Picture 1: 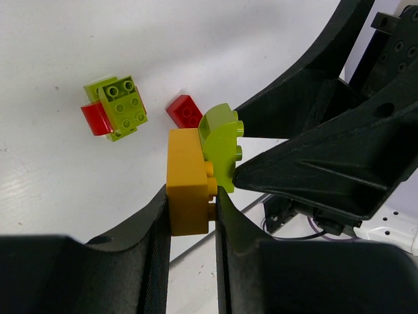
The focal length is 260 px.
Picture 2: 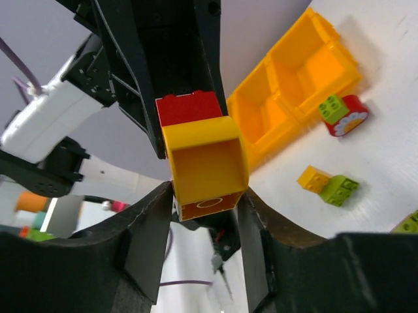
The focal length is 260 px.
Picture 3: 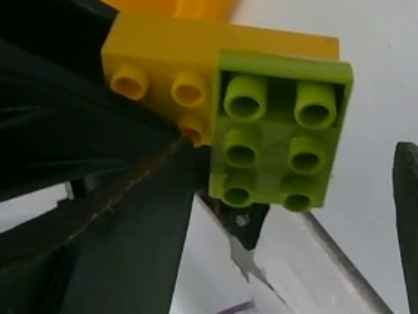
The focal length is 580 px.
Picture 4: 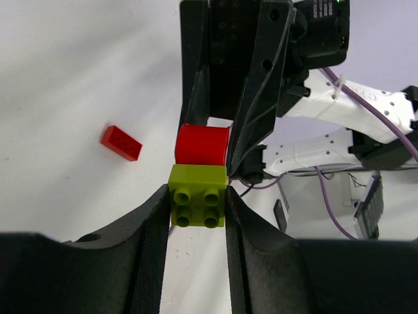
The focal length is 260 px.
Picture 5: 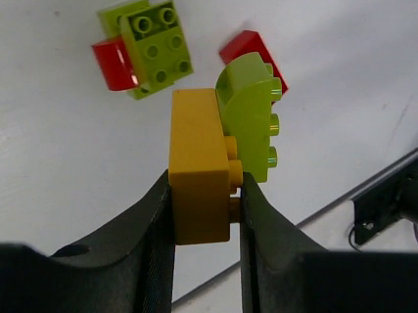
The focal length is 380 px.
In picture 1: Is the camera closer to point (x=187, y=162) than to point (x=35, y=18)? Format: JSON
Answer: {"answer": true}
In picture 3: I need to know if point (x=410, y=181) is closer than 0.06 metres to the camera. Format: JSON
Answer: {"answer": false}
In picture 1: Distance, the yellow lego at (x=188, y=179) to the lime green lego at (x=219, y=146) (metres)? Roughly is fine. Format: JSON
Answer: {"answer_m": 0.03}
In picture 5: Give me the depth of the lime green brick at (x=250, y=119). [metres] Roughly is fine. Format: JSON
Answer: {"answer_m": 0.14}
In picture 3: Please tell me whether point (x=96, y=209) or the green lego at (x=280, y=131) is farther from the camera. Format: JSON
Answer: {"answer": "green lego at (x=280, y=131)"}
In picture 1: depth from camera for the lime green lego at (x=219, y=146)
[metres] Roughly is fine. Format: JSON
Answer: {"answer_m": 0.14}
